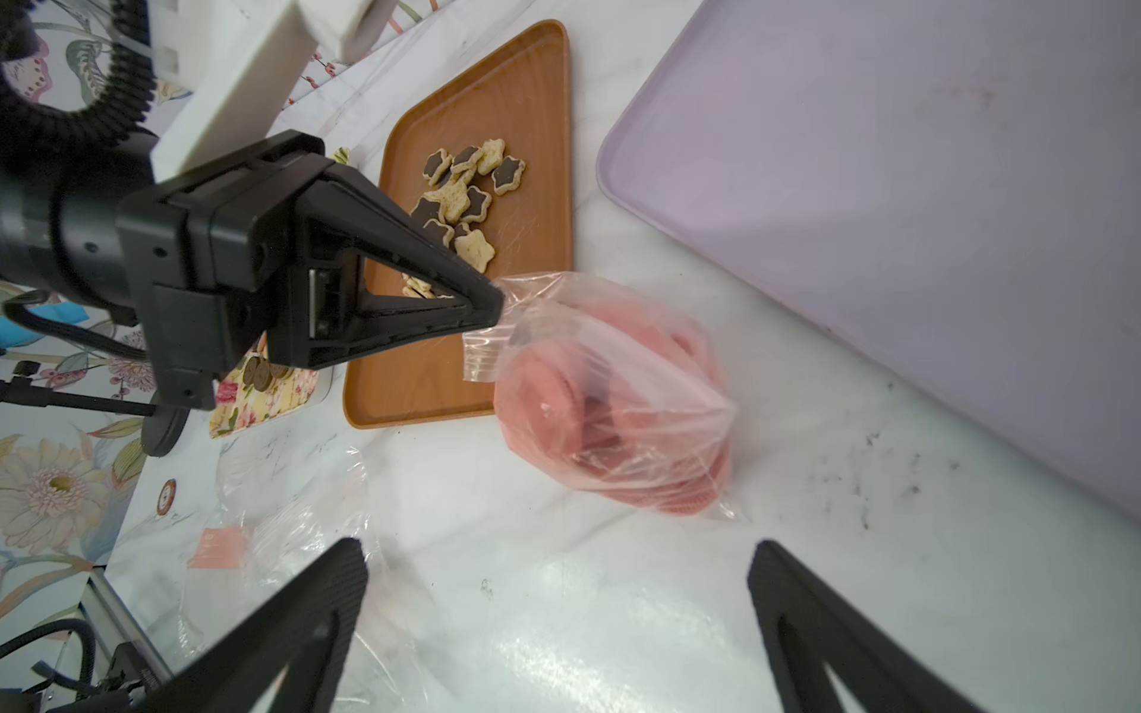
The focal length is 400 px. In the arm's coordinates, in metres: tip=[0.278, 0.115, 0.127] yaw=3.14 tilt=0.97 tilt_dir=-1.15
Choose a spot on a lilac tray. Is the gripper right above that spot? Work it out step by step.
Lilac tray: pixel (893, 154)
Going straight down, the gripper lands at: (684, 544)
Gap right in the picture ≈ 0.114 m
Gap up in the picture ≈ 0.154 m
Picture right, in the arm's axes = (cos(yaw), sin(yaw)) = (cos(3.14), sin(3.14)) = (-1.000, 0.002)
Picture up, in the arm's axes = (-sin(yaw), cos(yaw)) = (-0.002, -1.000)
Move = gap right * picture right + gap up * picture up = 0.114 * (-1.000, 0.002) + 0.154 * (-0.002, -1.000) = (-0.114, -0.154) m
New position = tip + move = (0.278, 0.115) + (-0.114, -0.154) = (0.164, -0.039) m
Length of the move = sqrt((-0.114)^2 + (-0.154)^2) = 0.192 m
Lined up (within 0.02 m)? 0.192 >= 0.02, so no
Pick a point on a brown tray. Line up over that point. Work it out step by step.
Brown tray: pixel (508, 100)
Going straight down, the gripper lands at: (684, 544)
Gap right in the picture ≈ -0.113 m
Gap up in the picture ≈ 0.324 m
Picture right, in the arm's axes = (cos(yaw), sin(yaw)) = (cos(3.14), sin(3.14)) = (-1.000, 0.002)
Picture up, in the arm's axes = (-sin(yaw), cos(yaw)) = (-0.002, -1.000)
Move = gap right * picture right + gap up * picture up = -0.113 * (-1.000, 0.002) + 0.324 * (-0.002, -1.000) = (0.112, -0.324) m
New position = tip + move = (0.278, 0.115) + (0.112, -0.324) = (0.390, -0.209) m
Length of the move = sqrt(0.112^2 + (-0.324)^2) = 0.343 m
Lined up before moving (within 0.02 m)? 0.343 >= 0.02, so no
